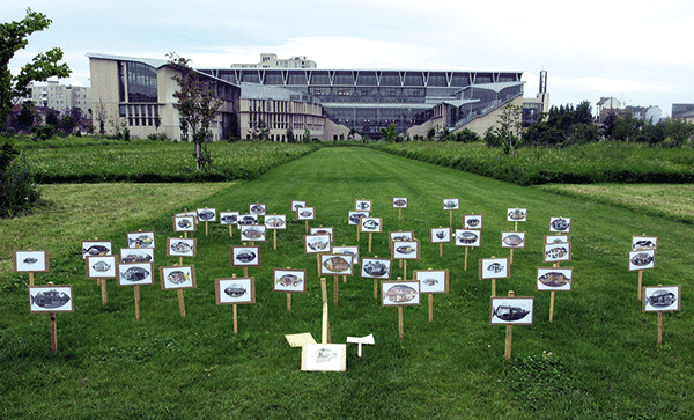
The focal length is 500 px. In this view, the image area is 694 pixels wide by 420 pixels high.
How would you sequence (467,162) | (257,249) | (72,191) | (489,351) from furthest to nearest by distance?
(467,162)
(72,191)
(257,249)
(489,351)

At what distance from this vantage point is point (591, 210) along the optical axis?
18422 mm

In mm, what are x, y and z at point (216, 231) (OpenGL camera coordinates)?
(-3553, -600, -13562)

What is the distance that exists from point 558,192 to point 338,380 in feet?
67.6

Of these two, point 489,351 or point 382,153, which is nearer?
point 489,351

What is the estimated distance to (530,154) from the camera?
3466 cm

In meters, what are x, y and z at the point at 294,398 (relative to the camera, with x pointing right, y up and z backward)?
(-0.57, -2.04, -5.36)

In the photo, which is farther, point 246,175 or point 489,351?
point 246,175

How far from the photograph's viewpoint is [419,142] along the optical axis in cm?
7056

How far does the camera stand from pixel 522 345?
6.57 metres

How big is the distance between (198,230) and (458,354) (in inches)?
365

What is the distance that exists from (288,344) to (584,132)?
64.7 meters

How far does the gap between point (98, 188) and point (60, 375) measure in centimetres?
2127

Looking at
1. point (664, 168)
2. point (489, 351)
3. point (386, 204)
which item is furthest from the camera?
point (664, 168)

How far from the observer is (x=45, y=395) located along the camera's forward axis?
5371 mm

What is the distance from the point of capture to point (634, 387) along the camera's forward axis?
555 cm

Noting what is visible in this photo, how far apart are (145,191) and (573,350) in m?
21.0

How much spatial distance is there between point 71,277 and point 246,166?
22202 millimetres

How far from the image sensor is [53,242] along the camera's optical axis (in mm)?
12242

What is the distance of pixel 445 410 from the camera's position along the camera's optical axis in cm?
517

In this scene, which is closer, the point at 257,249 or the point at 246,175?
the point at 257,249

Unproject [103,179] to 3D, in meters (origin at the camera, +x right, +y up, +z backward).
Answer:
(-13.65, 1.69, -27.84)

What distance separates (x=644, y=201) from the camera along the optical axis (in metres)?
20.0
